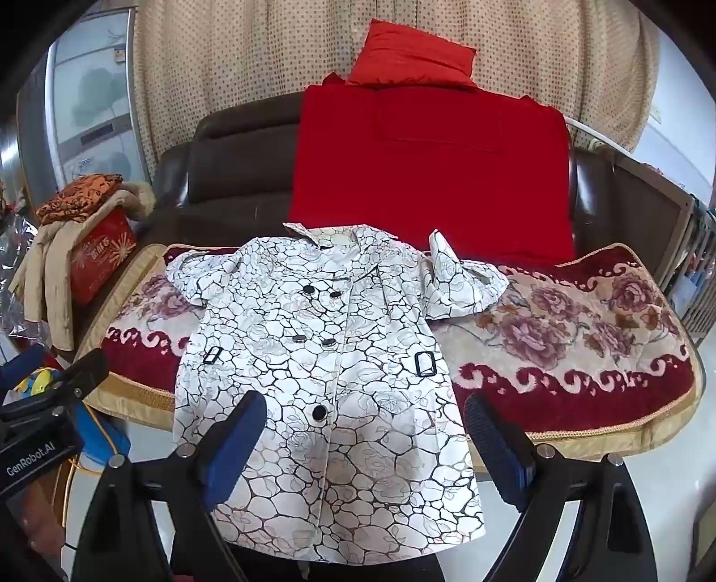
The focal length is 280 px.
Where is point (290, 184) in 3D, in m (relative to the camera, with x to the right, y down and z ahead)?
(-0.229, -0.400, 0.773)

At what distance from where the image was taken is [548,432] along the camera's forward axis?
33.0cm

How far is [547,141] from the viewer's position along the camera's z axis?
0.552 metres

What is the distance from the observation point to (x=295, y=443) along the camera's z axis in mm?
320

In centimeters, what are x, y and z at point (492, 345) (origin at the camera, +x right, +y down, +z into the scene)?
(22.9, 6.0, 44.9)

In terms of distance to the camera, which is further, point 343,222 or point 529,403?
point 343,222

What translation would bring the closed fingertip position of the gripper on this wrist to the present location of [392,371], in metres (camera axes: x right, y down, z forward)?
(0.039, 0.047, 0.249)

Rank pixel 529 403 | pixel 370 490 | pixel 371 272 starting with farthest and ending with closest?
pixel 371 272, pixel 529 403, pixel 370 490

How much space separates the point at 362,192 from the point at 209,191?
578mm

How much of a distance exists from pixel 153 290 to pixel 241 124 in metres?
0.611

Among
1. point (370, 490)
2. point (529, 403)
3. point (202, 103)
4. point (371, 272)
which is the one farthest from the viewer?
point (202, 103)

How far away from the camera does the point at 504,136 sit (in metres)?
0.568

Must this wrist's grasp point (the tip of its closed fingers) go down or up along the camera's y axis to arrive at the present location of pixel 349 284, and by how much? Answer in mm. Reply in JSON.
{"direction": "up", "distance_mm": 93}

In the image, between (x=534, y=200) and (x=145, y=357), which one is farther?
(x=534, y=200)

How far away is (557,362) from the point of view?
419 mm

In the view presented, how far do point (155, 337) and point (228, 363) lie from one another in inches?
9.16

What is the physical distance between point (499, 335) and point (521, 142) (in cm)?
56.5

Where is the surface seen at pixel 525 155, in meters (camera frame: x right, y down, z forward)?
(0.455, -0.441, 0.580)

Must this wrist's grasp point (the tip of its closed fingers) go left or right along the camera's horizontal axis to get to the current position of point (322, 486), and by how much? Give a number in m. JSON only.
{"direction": "left", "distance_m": 0.048}

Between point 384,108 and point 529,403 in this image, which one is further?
point 384,108

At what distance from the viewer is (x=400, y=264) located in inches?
20.83

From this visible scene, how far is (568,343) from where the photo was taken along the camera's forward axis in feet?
1.470

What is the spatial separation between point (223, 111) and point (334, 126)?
19.67 inches

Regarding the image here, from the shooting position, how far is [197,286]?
1.790ft

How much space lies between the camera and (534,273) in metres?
0.603

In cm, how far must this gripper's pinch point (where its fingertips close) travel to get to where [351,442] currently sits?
21.9

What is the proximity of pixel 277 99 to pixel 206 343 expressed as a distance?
0.793 meters
